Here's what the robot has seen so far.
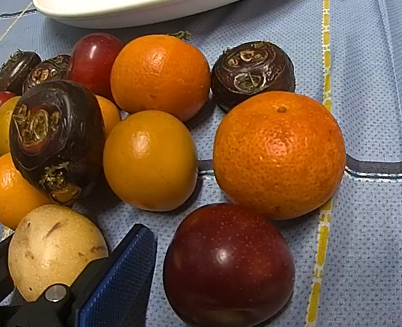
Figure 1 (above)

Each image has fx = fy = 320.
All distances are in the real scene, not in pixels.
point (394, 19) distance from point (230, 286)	7.5 in
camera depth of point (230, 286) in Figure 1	3.1 in
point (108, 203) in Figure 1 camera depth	5.5 in
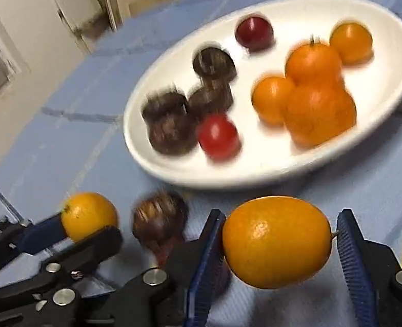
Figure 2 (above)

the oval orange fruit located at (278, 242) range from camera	3.9 in
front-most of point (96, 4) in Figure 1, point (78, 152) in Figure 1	Point (78, 152) in Figure 1
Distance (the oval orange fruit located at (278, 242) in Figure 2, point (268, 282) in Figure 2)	0.7 in
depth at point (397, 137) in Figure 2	7.1 in
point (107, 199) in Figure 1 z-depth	5.5 in
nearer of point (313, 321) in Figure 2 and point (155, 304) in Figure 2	Point (155, 304) in Figure 2
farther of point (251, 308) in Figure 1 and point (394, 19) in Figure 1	Point (394, 19) in Figure 1
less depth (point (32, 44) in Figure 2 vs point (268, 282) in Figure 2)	Point (268, 282) in Figure 2
